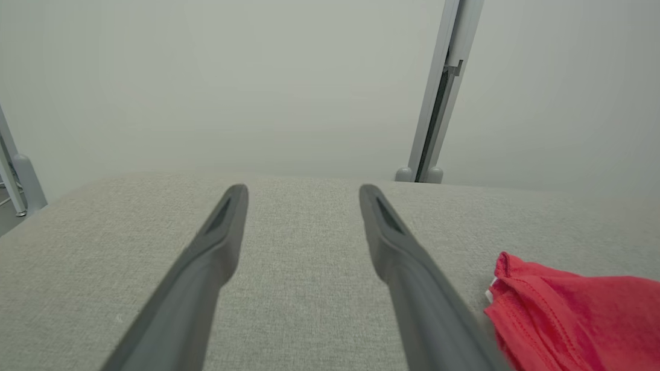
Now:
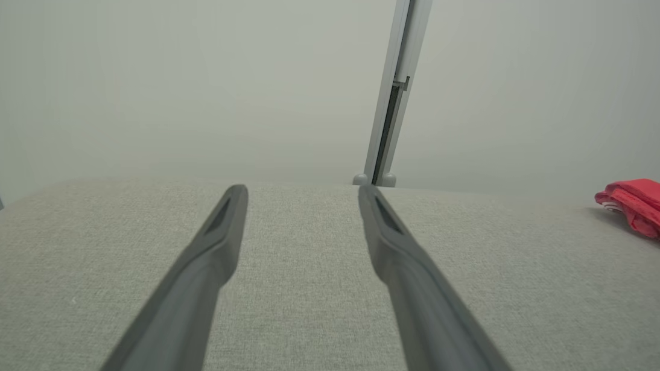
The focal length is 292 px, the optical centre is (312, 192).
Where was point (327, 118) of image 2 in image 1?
[370, 108]
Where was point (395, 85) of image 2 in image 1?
[445, 70]
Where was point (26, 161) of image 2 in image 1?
[67, 155]
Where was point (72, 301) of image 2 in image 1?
[116, 319]
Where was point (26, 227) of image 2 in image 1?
[67, 229]
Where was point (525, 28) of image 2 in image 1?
[598, 2]
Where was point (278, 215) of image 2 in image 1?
[331, 217]
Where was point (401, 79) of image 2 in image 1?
[453, 63]
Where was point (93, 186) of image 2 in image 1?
[134, 184]
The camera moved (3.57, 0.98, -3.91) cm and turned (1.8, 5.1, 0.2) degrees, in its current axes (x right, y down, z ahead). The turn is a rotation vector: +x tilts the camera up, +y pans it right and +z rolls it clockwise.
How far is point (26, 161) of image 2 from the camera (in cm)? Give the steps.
Same point in image 1: (67, 155)
Lens distortion: too large to triangulate
Depth by eye ≈ 77.2 cm
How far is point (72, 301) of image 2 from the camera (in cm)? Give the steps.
Same point in image 1: (116, 319)
Lens distortion: too large to triangulate
Depth by eye ≈ 22.6 cm
